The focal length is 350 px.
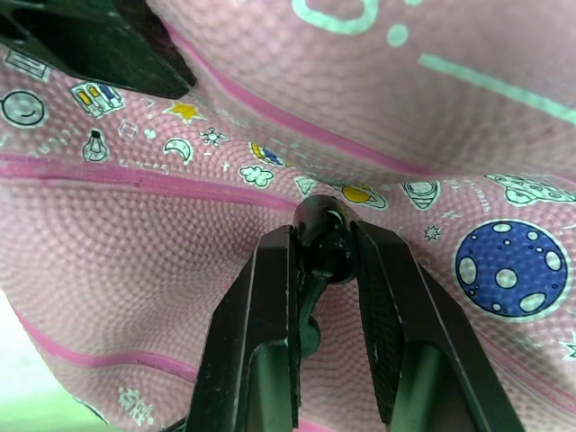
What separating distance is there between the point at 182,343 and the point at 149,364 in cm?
1.1

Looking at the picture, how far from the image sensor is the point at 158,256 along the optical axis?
0.09 metres

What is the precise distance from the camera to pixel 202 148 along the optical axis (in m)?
0.10

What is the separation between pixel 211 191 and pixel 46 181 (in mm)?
41

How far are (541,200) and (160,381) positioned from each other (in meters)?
0.11

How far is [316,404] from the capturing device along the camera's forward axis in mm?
98

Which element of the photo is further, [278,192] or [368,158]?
[278,192]

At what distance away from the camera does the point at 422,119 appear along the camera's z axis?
5.8 centimetres

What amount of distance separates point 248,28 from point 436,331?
0.06 m

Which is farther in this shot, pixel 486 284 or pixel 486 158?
pixel 486 284

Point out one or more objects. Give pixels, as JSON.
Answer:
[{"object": "needle", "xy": [326, 244]}]

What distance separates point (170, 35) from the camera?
0.07 m

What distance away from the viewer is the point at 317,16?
52 millimetres

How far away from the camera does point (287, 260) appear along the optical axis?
0.252 feet

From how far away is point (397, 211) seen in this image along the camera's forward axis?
4.25 inches

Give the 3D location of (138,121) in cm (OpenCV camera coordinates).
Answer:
(-3.8, -2.3, 8.9)

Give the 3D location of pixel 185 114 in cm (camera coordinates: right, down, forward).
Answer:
(-2.8, -2.6, 9.4)
